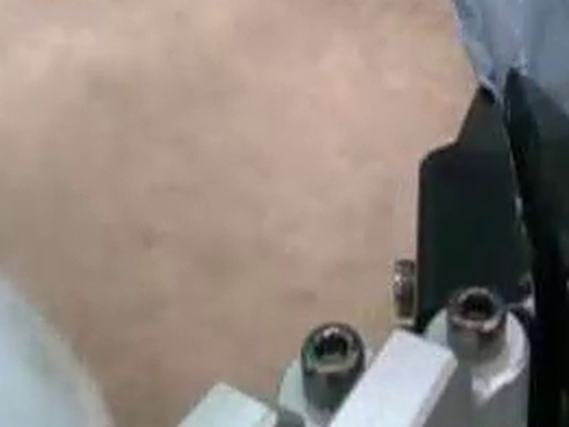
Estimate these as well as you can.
Q1. How far is it from the point at <260, 282> over to the point at <500, 279>? I need it in centimeters. Reply in plain English.
A1. The point at <260, 282> and the point at <500, 279> sit about 42.4 cm from each other.

Q2. Depth of the point at <500, 279> from the viewer? I need it in centimeters. Reply in plain English.
A2. The camera sees the point at <500, 279> at a depth of 9.2 cm.

Q3. Please tell me the depth of the point at <310, 53> as seen from the camera. I need it in centimeters. Reply in plain English.
A3. Relative to the camera, the point at <310, 53> sits at a depth of 62.9 cm.

Q4. camera to the point at <395, 225> distance pls
I need it in centimeters. Reply in plain English.
A4. The point at <395, 225> sits 52.7 cm from the camera.

Q5. Report the depth value at the point at <59, 129>. I need it in centimeters. Reply in plain English.
A5. Along the camera's viewing axis, the point at <59, 129> is 60.0 cm out.

Q6. Say whether the point at <258, 62> sits closer to the lens than the point at <260, 282> does. Write 1 for yes and 0 for no.
A6. 0

Q7. Can you tell if the point at <97, 175> is more than 30 cm away from the camera? Write 1 for yes and 0 for no.
A7. 1

